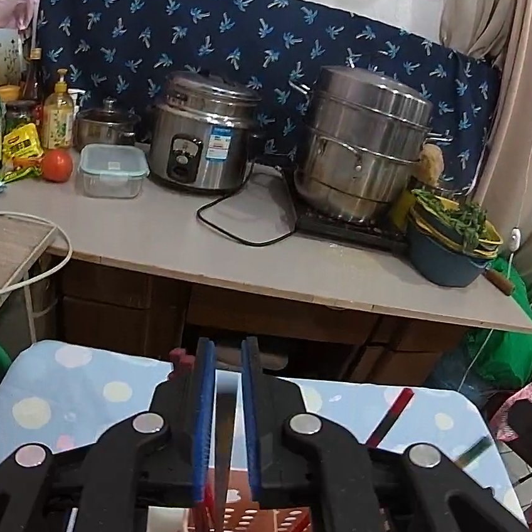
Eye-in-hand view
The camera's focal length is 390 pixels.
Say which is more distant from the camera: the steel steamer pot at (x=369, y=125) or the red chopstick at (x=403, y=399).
The steel steamer pot

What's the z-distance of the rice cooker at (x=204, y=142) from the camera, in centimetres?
81.6 cm

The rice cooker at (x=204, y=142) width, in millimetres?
252 mm

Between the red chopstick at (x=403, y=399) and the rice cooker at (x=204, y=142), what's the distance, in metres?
0.703 m

